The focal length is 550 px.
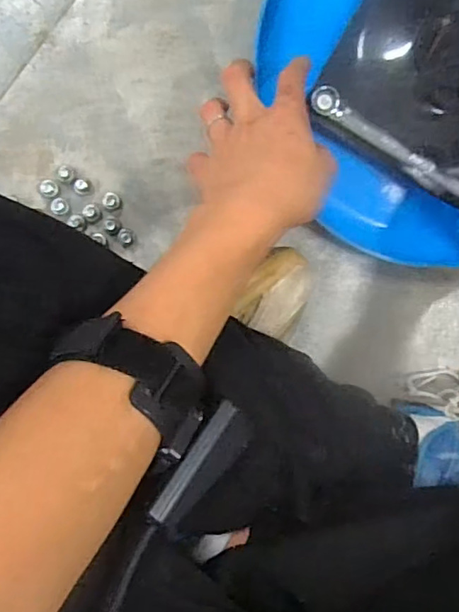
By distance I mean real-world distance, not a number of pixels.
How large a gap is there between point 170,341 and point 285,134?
0.497 ft

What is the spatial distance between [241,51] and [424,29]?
133 millimetres

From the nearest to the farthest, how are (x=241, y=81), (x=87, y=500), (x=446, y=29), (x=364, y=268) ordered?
(x=87, y=500) → (x=241, y=81) → (x=446, y=29) → (x=364, y=268)

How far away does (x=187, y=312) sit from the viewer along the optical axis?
25.5 cm

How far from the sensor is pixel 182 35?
429mm

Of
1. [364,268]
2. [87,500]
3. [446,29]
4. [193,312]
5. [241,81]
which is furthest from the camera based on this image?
[364,268]

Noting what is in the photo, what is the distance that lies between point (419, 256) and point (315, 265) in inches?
3.33

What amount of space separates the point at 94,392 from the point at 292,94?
233mm

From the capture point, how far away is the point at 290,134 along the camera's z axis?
1.063ft

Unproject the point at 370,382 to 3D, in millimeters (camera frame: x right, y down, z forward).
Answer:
(119, 65, 482)

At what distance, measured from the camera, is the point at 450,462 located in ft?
1.355

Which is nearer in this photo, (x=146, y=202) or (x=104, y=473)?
(x=104, y=473)

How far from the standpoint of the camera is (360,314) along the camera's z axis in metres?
0.478

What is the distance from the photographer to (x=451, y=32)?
0.413m

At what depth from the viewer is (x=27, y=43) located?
0.414 m

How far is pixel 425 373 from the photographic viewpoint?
0.484 meters

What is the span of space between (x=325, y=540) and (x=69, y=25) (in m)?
0.416

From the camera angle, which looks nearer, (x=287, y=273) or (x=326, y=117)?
(x=287, y=273)

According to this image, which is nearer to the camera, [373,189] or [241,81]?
[241,81]

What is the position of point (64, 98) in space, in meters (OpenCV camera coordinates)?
(-0.129, -0.162, 0.423)

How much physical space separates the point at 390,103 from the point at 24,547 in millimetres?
382

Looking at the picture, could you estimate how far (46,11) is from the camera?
1.358 ft

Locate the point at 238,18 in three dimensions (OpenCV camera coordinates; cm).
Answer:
(0.6, -22.3, 43.1)
